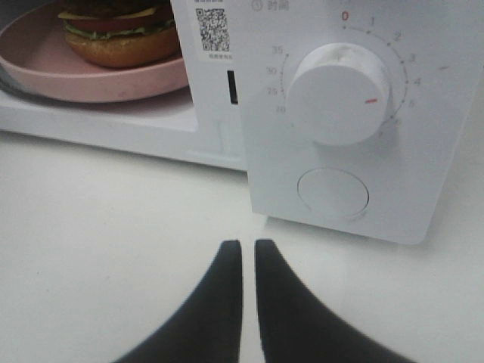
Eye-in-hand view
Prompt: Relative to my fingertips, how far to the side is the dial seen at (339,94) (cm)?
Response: right: 3.5 centimetres

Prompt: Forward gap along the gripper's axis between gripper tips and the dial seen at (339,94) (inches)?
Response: about 1.3 inches

